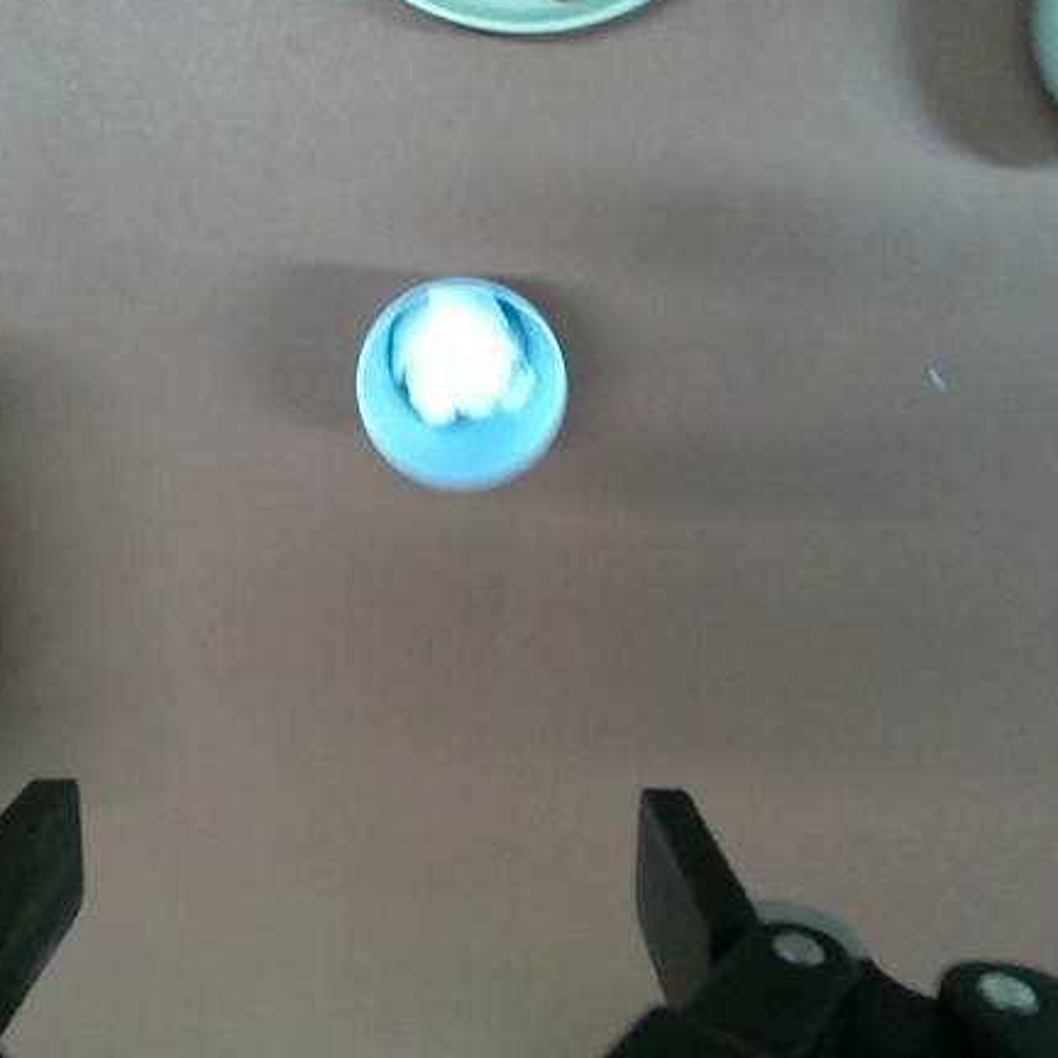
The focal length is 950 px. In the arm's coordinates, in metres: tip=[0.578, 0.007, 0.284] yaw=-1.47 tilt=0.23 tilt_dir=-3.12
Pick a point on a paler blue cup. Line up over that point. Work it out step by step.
Paler blue cup: pixel (470, 453)
Going straight down, the gripper lands at: (404, 453)
Gap right in the picture ≈ 0.027 m
Gap up in the picture ≈ -0.001 m
Picture right, in the arm's axes = (cos(yaw), sin(yaw)) = (cos(-1.47), sin(-1.47)) = (0.101, -0.995)
Picture up, in the arm's axes = (-sin(yaw), cos(yaw)) = (0.995, 0.101)
Move = gap right × picture right + gap up × picture up = 0.027 × (0.101, -0.995) + (-0.001) × (0.995, 0.101) = (0.002, -0.027) m
Goal = tip + move = (0.578, 0.007) + (0.002, -0.027) = (0.580, -0.020) m
Length of the move = √(0.002² + (-0.027)²) = 0.027 m
Lined up to begin with (within 0.02 m)? 0.027 ≥ 0.02, so no
